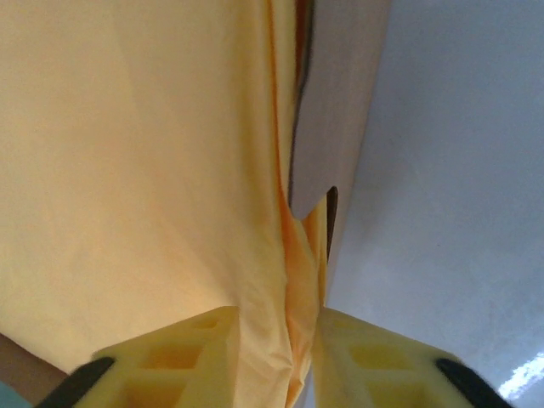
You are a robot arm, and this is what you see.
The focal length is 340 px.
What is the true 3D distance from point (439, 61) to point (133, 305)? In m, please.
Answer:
About 0.130 m apart.
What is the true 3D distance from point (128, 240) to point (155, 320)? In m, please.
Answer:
About 0.033 m apart.
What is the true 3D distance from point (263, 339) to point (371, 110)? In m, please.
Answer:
About 0.071 m apart.
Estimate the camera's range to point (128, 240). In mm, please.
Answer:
I'd say 116 mm.
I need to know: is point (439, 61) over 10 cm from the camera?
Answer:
No.
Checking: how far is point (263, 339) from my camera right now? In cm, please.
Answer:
Around 9.3 cm.
